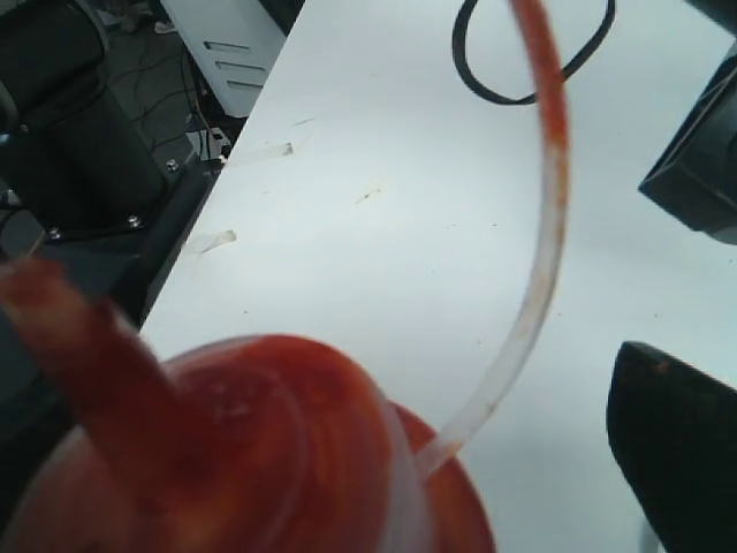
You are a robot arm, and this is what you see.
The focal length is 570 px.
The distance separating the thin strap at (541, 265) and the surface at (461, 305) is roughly 51 mm.
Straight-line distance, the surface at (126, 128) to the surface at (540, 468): 355 mm.
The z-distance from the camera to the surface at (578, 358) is 266 mm.
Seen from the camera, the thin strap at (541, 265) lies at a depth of 315 mm.
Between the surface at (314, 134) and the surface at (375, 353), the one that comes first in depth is the surface at (375, 353).
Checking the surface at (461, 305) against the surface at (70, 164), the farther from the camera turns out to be the surface at (70, 164).
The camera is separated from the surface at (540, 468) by 234 mm.
